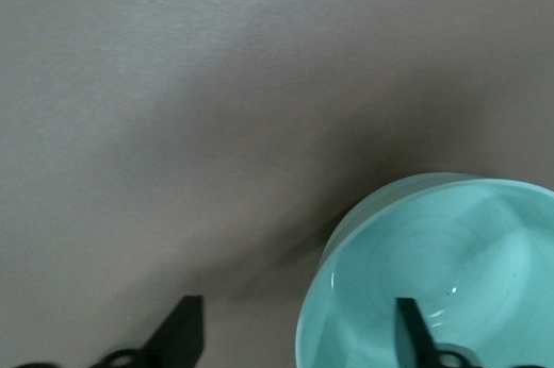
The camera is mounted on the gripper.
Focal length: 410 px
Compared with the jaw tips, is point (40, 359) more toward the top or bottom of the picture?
bottom

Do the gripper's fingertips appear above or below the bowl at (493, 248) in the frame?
below

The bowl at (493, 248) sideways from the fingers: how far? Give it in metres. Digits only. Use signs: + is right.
0.086

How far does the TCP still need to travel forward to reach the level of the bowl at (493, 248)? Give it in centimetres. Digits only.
2.4

